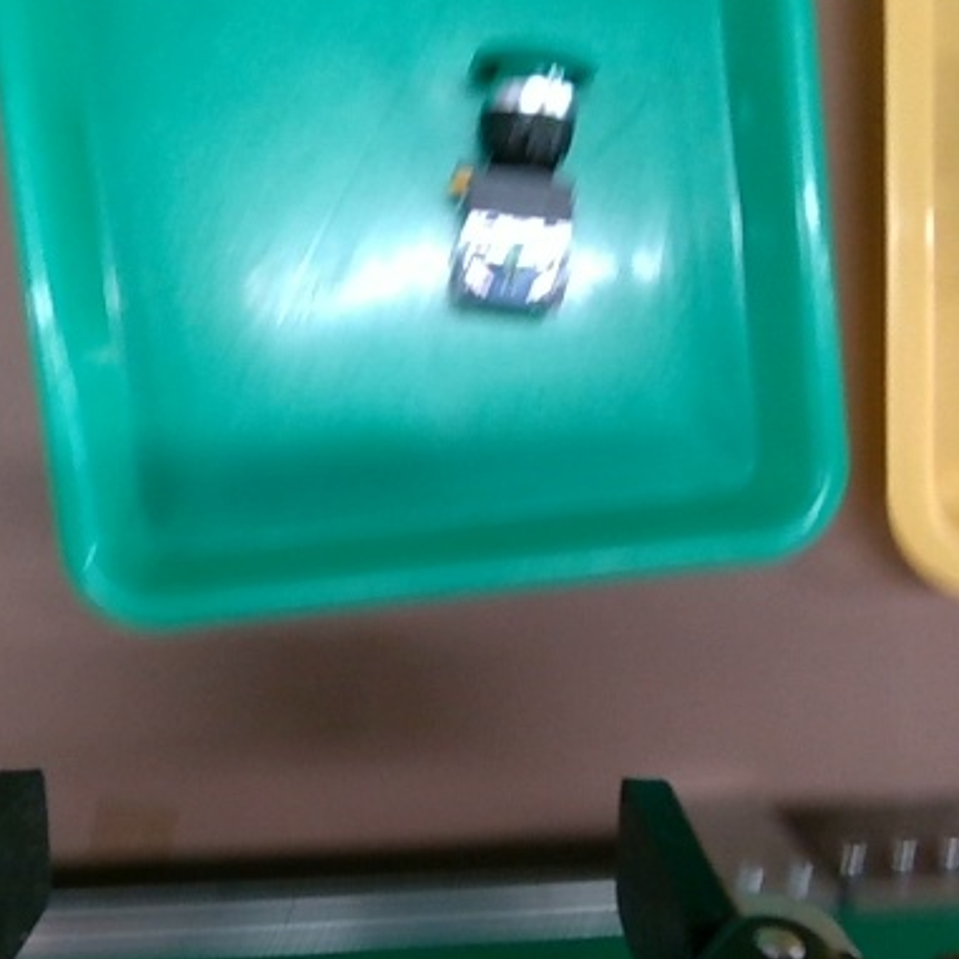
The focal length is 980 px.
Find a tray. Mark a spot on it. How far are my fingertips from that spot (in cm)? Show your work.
Where the fingertips would meet: at (342, 804), depth ~ 16.4 cm
Tray: at (149, 524), depth ~ 33.2 cm
Forward = object depth - fingertip depth = 33.2 - 16.4 = 16.8 cm
Right of the fingertips ~ -7.7 cm
Down from the fingertips ~ -3.4 cm
Distance = sqrt(forward**2 + right**2 + down**2) = sqrt(16.8**2 + (-7.7)**2 + (-3.4)**2) = 18.8 cm
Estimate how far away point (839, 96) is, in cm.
31.7
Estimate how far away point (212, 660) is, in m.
0.338
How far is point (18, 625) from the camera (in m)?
0.337
